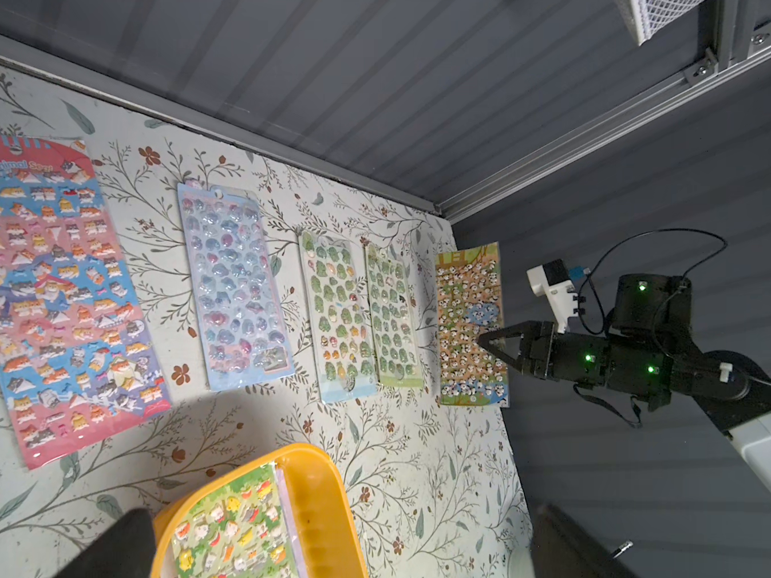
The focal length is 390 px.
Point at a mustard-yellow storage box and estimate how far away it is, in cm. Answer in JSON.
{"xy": [325, 529], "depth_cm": 33.3}
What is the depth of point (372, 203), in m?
0.61
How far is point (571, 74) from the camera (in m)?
0.52
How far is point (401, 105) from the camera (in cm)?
50.6
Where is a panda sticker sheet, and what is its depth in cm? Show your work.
Pixel: (470, 299)
Endpoints: (469, 249), (474, 406)
Size in the image = √((474 − 469)² + (406 − 249)²) = 157 px
True size ≈ 21.5 cm
Depth = focal length × true size / size in the image = 390 × 21.5 / 157 = 53.4 cm
